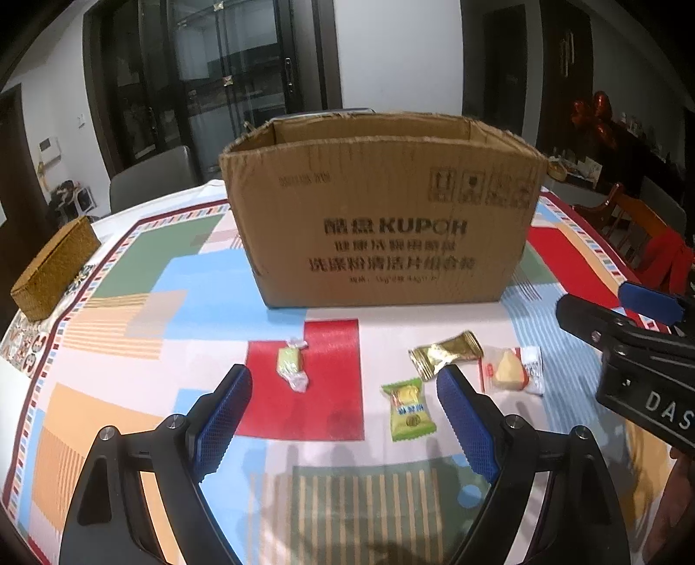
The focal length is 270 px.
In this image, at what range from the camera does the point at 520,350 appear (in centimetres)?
18.7

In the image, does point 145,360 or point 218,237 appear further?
point 218,237

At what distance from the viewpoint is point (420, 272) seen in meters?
0.209

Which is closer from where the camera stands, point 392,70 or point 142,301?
point 142,301

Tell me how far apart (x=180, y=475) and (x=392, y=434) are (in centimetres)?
14.1

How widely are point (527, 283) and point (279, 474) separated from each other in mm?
302

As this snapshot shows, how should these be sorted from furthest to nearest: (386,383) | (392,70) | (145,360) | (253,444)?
(392,70), (145,360), (386,383), (253,444)

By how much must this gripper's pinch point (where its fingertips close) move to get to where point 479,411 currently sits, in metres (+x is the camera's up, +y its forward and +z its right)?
(-0.004, -0.055, 0.046)

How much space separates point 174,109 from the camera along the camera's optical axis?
100.6 cm

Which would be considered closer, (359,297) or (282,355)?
(282,355)

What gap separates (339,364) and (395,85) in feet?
4.218

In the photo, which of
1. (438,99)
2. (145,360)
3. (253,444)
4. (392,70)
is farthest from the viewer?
(438,99)

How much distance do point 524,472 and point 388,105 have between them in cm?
136.2

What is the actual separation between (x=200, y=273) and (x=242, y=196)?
0.604ft

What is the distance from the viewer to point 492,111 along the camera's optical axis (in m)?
2.236

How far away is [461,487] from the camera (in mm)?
128

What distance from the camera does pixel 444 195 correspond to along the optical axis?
0.158 m

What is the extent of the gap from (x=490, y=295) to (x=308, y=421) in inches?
7.63

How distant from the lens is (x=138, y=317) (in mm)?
256

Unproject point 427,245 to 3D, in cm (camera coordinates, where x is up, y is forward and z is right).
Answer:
(3.7, 18.9, 6.2)

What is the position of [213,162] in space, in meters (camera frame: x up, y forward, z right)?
(0.796, 1.317, -0.778)

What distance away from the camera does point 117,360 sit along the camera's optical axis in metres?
0.211

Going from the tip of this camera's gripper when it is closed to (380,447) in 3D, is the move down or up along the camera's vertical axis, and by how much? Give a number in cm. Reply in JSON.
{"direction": "down", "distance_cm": 6.6}

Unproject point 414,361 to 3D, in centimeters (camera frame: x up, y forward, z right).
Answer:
(-5.1, 20.0, 5.5)

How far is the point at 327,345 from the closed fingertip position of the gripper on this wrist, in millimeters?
88

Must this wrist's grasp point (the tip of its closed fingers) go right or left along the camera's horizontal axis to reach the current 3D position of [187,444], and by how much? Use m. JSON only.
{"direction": "left", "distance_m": 0.047}

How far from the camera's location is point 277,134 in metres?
0.252
